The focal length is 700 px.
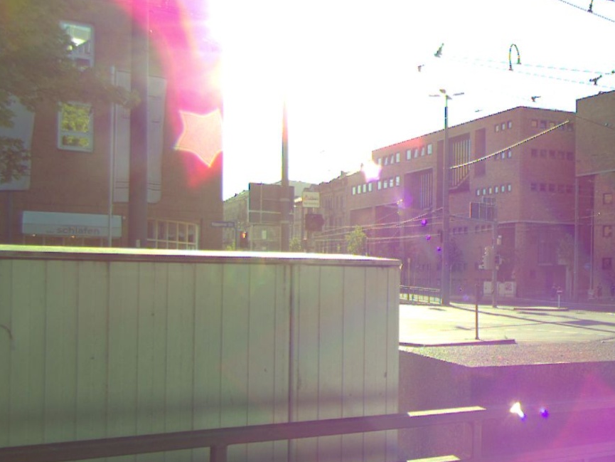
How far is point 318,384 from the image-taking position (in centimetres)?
1007

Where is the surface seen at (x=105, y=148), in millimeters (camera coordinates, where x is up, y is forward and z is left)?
(2368, 23377, 5968)

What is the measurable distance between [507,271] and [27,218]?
5732 cm

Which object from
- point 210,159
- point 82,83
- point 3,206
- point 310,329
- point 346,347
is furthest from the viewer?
point 210,159

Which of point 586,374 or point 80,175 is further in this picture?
point 80,175

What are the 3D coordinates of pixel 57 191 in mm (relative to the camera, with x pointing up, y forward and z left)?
(1283, 27515, 8663)

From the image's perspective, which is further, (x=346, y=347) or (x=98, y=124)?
(x=98, y=124)

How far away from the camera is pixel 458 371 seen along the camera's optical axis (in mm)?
11364

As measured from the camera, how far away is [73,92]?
51.3ft

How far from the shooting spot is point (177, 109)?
94.5ft

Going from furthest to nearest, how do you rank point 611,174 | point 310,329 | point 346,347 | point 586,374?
point 611,174 → point 310,329 → point 346,347 → point 586,374

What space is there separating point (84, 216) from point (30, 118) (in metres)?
3.68

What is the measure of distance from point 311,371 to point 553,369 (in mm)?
4080

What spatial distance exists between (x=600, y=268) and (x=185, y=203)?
54096mm

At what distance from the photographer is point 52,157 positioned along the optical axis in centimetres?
2746

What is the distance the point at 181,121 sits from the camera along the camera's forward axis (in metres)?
28.9

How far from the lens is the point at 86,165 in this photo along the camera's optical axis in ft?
91.1

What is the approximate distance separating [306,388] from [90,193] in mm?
19892

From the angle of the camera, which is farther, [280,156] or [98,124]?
[280,156]

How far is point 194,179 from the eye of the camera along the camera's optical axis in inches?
1135

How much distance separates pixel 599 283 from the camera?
2736 inches

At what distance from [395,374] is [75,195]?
19385 mm

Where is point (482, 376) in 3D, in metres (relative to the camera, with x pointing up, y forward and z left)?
(-2.18, 10.62, -2.72)
